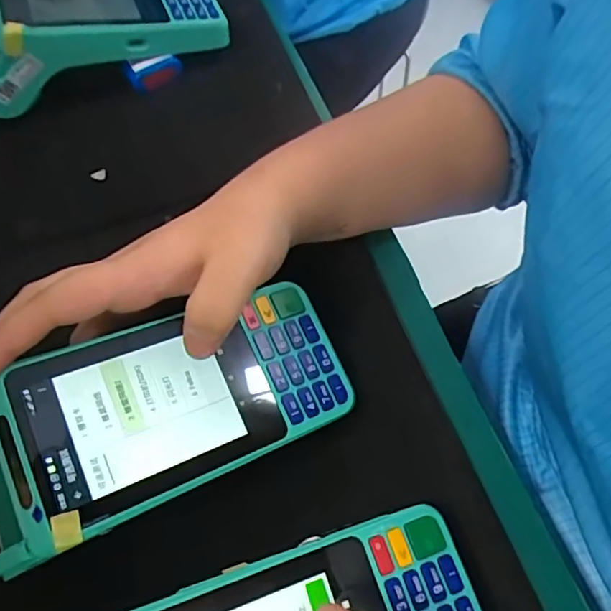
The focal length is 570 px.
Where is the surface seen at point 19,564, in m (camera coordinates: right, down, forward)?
(-0.112, 0.101, 0.223)

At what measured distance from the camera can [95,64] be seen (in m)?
0.374

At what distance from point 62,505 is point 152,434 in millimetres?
42

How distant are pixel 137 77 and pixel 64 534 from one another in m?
0.303

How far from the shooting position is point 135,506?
0.223 m

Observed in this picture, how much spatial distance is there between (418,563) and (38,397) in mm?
164

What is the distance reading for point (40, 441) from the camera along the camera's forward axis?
0.221m

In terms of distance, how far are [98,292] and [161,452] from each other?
0.070m

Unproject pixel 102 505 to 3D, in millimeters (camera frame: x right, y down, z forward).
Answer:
(-78, 76, 219)

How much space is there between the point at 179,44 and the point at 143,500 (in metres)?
0.301

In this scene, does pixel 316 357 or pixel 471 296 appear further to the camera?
pixel 471 296

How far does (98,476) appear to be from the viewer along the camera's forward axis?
223 millimetres

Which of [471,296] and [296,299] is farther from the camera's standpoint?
[471,296]

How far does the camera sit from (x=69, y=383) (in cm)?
23.2

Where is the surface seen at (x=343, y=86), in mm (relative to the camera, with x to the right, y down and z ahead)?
(51, -295, 769)

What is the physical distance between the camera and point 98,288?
0.228m

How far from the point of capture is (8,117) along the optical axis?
380mm

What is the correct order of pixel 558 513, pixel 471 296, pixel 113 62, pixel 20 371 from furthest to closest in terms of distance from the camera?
pixel 471 296
pixel 113 62
pixel 558 513
pixel 20 371

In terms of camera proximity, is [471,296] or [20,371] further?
[471,296]

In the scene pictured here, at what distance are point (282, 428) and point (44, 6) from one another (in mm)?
345

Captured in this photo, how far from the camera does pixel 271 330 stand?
0.270m

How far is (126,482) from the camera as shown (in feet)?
0.742

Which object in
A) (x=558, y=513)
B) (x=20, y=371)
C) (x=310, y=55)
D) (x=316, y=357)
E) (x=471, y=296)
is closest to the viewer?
(x=20, y=371)
